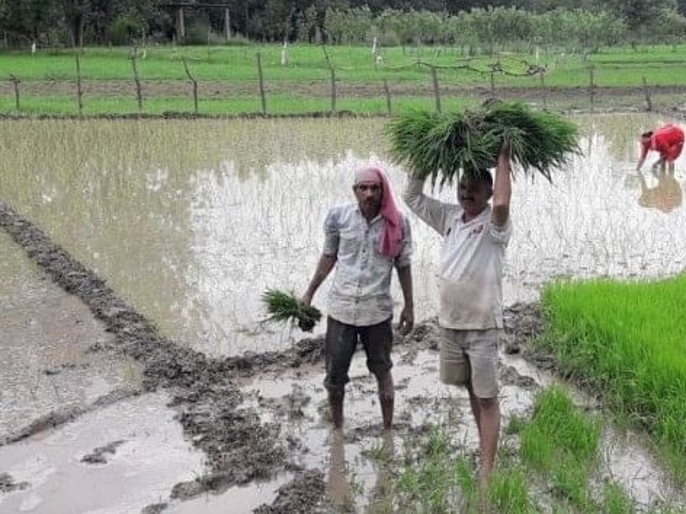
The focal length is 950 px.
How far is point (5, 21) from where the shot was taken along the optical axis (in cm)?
3629

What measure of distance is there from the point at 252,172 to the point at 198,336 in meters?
6.63

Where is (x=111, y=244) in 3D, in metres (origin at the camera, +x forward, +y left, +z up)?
(9.35, 2.27, 0.12)

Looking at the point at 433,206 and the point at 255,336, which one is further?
the point at 255,336

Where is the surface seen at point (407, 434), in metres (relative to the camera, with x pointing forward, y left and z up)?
(5.12, -0.35, -0.96)

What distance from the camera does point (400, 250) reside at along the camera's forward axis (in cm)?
474

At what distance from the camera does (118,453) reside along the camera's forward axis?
195 inches

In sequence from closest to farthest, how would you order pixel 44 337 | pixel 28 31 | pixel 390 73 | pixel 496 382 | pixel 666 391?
pixel 496 382 < pixel 666 391 < pixel 44 337 < pixel 390 73 < pixel 28 31

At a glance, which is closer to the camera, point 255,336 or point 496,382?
point 496,382

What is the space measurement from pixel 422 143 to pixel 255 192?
7423 millimetres

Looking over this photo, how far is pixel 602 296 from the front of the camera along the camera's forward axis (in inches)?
257

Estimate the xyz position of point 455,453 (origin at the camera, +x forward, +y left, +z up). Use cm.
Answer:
(486, -58, -101)

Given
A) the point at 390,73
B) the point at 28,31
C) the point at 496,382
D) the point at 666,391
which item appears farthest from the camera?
the point at 28,31

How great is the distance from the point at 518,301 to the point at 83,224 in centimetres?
498

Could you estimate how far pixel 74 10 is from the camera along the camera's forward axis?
36586 millimetres

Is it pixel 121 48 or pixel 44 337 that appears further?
pixel 121 48

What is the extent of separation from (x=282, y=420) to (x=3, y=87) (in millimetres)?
21156

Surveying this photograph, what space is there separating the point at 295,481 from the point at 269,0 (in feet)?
147

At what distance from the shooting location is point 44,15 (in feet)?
121

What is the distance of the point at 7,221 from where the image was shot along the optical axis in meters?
10.2

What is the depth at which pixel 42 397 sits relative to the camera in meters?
5.67

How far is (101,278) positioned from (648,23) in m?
40.4

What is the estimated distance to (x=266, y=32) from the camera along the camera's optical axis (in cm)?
4786
